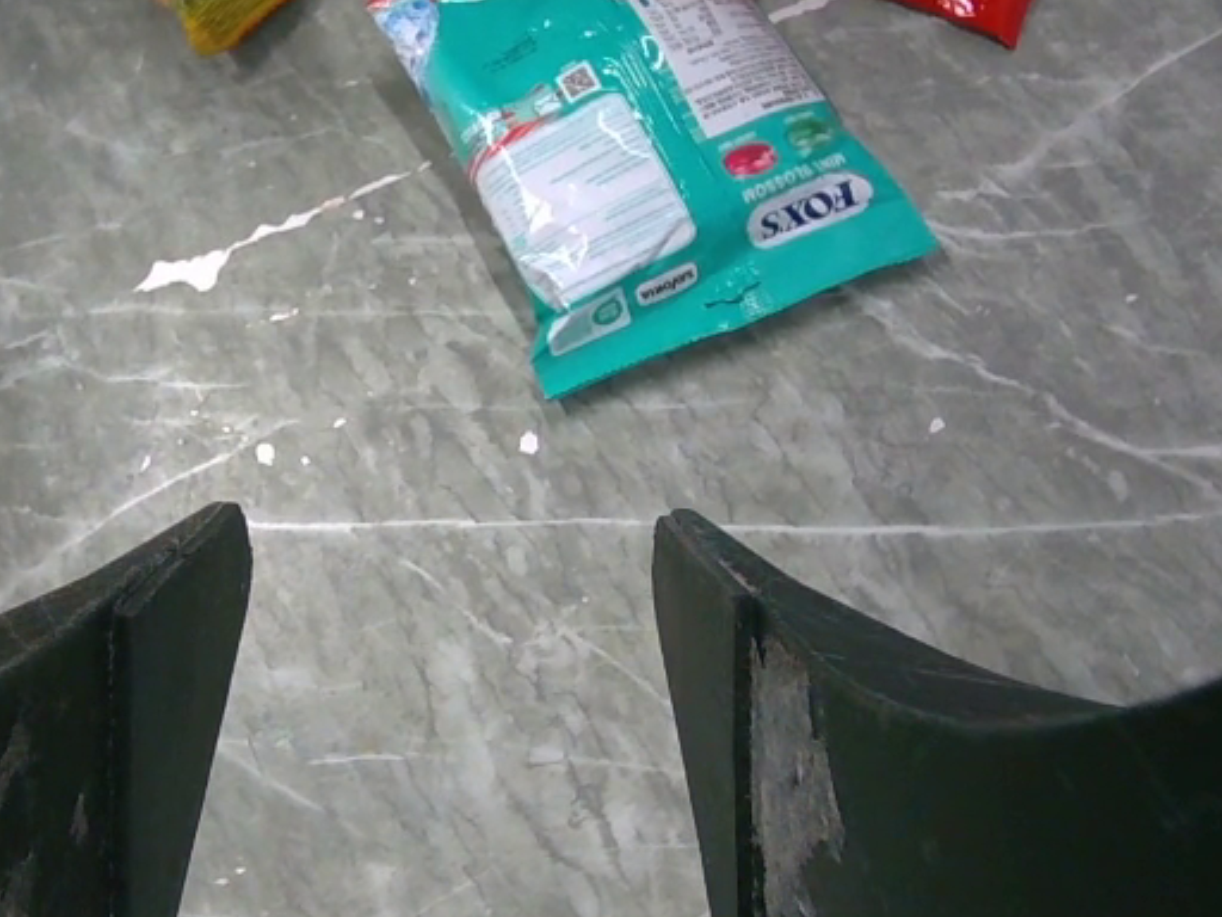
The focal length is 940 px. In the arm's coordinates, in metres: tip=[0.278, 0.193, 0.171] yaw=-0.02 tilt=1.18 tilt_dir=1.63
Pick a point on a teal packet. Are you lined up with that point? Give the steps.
Teal packet: at (671, 180)
Where the gripper would land if lowered straight down: (565, 604)
Error right in the picture ≈ 0.039 m
Error up in the picture ≈ 0.132 m
Picture right, in the arm's axes = (cos(yaw), sin(yaw)) = (cos(-0.02), sin(-0.02)) = (1.000, -0.020)
Picture up, in the arm's axes = (-sin(yaw), cos(yaw)) = (0.020, 1.000)
Move = error right * picture right + error up * picture up = 0.039 * (1.000, -0.020) + 0.132 * (0.020, 1.000) = (0.042, 0.131) m
Target = tip + move = (0.278, 0.193) + (0.042, 0.131) = (0.320, 0.324) m
Distance to move = sqrt(0.042^2 + 0.131^2) = 0.138 m
Lined up (within 0.02 m)? 0.138 >= 0.02, so no
